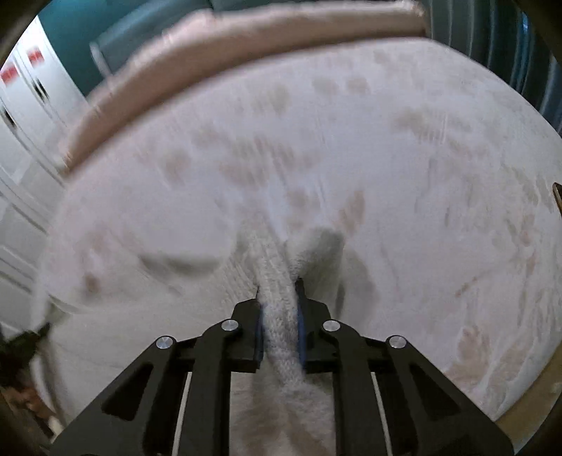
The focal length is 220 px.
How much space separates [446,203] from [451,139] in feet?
0.41

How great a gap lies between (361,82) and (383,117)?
13.6cm

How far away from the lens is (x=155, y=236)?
0.24 m

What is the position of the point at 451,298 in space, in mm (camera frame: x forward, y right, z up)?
(129, 139, -57)

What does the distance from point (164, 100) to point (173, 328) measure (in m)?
0.70

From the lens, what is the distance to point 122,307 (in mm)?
186

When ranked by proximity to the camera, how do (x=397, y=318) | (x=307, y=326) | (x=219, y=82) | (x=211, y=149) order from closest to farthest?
(x=307, y=326) → (x=397, y=318) → (x=211, y=149) → (x=219, y=82)

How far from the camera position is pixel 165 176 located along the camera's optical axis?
0.30m

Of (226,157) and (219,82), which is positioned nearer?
(226,157)

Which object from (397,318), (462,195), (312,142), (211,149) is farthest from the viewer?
(211,149)

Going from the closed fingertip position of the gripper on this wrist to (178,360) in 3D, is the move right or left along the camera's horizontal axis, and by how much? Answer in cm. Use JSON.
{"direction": "left", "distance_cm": 3.9}

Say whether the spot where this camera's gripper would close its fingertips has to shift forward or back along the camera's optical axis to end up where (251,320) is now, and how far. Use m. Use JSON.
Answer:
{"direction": "back", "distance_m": 0.043}

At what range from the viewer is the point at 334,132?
25.3cm

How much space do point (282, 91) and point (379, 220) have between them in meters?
0.32

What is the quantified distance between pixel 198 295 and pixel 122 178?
13.83 inches

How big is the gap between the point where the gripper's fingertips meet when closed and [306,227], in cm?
7.8

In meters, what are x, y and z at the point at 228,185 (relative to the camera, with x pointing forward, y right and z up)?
(0.248, -0.063, 0.052)

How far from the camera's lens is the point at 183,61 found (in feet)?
1.51

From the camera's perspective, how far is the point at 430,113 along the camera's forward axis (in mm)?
241

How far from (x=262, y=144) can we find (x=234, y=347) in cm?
25.6

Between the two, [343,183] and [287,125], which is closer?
[343,183]

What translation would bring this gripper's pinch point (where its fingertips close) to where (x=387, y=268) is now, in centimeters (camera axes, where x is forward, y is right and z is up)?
(2.9, 8.5, 0.5)

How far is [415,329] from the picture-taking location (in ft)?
0.42

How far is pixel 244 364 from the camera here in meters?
0.07

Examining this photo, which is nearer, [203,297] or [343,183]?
[203,297]

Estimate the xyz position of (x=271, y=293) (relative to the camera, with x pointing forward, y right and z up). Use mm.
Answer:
(111, -5, -34)

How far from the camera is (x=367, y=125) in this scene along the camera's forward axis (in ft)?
0.82
